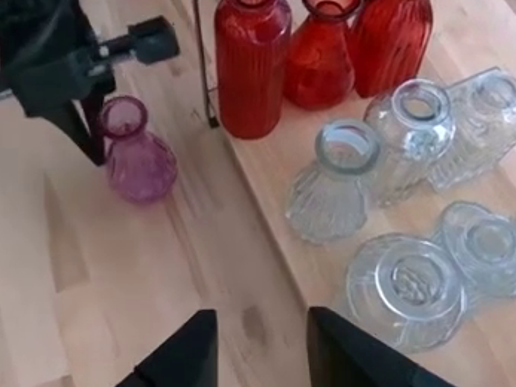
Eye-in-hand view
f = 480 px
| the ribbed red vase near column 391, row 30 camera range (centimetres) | 38 |
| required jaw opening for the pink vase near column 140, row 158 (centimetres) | 5 |
